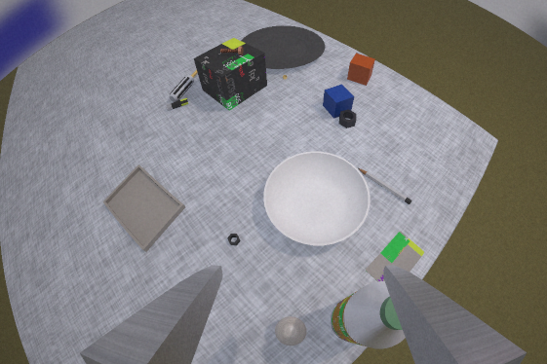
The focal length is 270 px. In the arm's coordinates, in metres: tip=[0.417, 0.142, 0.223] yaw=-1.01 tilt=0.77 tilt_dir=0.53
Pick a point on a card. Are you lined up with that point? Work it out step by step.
Card: at (396, 255)
Going straight down, the gripper lands at: (299, 303)
Error right in the picture ≈ 0.143 m
Error up in the picture ≈ 0.065 m
Picture right, in the arm's axes = (cos(yaw), sin(yaw)) = (cos(-1.01), sin(-1.01)) = (0.532, -0.847)
Picture up, in the arm's axes = (-sin(yaw), cos(yaw)) = (0.847, 0.532)
Move = error right × picture right + error up × picture up = 0.143 × (0.532, -0.847) + 0.065 × (0.847, 0.532) = (0.131, -0.087) m
Goal = tip + move = (0.417, 0.142) + (0.131, -0.087) = (0.548, 0.055) m
Length of the move = √(0.131² + (-0.087)²) = 0.157 m
Lined up (within 0.02 m)? 0.157 ≥ 0.02, so no
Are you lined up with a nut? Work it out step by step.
Nut: at (231, 236)
Going straight down, the gripper lands at: (299, 303)
Error right in the picture ≈ -0.100 m
Error up in the picture ≈ 0.094 m
Picture right, in the arm's axes = (cos(yaw), sin(yaw)) = (cos(-1.01), sin(-1.01)) = (0.532, -0.847)
Picture up, in the arm's axes = (-sin(yaw), cos(yaw)) = (0.847, 0.532)
Move = error right × picture right + error up × picture up = -0.100 × (0.532, -0.847) + 0.094 × (0.847, 0.532) = (0.026, 0.135) m
Goal = tip + move = (0.417, 0.142) + (0.026, 0.135) = (0.443, 0.277) m
Length of the move = √(0.026² + 0.135²) = 0.137 m
Lined up (within 0.02 m)? 0.137 ≥ 0.02, so no
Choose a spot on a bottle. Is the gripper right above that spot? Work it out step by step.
Bottle: at (368, 318)
Going straight down, the gripper lands at: (299, 303)
Error right in the picture ≈ 0.054 m
Error up in the picture ≈ -0.028 m
Picture right, in the arm's axes = (cos(yaw), sin(yaw)) = (cos(-1.01), sin(-1.01)) = (0.532, -0.847)
Picture up, in the arm's axes = (-sin(yaw), cos(yaw)) = (0.847, 0.532)
Move = error right × picture right + error up × picture up = 0.054 × (0.532, -0.847) + (-0.028) × (0.847, 0.532) = (0.005, -0.061) m
Goal = tip + move = (0.417, 0.142) + (0.005, -0.061) = (0.422, 0.081) m
Length of the move = √(0.005² + (-0.061)²) = 0.061 m
Lined up (within 0.02 m)? 0.061 ≥ 0.02, so no
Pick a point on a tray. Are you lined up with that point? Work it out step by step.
Tray: at (143, 207)
Going straight down, the gripper lands at: (299, 303)
Error right in the picture ≈ -0.266 m
Error up in the picture ≈ 0.131 m
Picture right, in the arm's axes = (cos(yaw), sin(yaw)) = (cos(-1.01), sin(-1.01)) = (0.532, -0.847)
Picture up, in the arm's axes = (-sin(yaw), cos(yaw)) = (0.847, 0.532)
Move = error right × picture right + error up × picture up = -0.266 × (0.532, -0.847) + 0.131 × (0.847, 0.532) = (-0.031, 0.295) m
Goal = tip + move = (0.417, 0.142) + (-0.031, 0.295) = (0.386, 0.437) m
Length of the move = √((-0.031)² + 0.295²) = 0.297 m
Lined up (within 0.02 m)? 0.297 ≥ 0.02, so no
